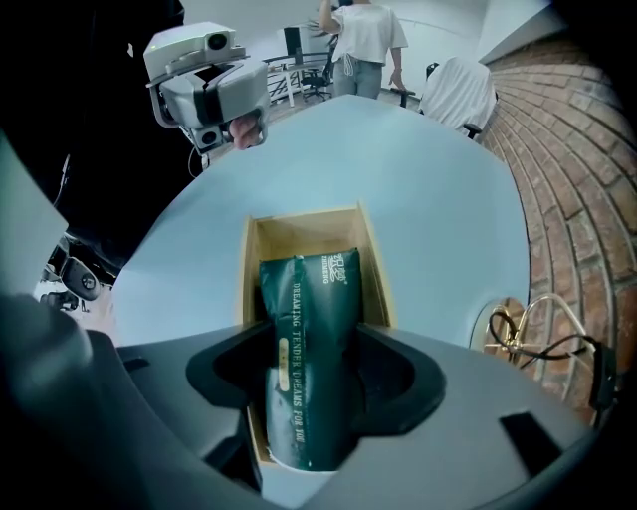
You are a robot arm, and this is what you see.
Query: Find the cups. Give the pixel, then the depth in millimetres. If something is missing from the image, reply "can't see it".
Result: can't see it
Query: The wooden holder is less than 330mm from camera, true? If something is missing from the image, reply "can't see it".
Result: Yes
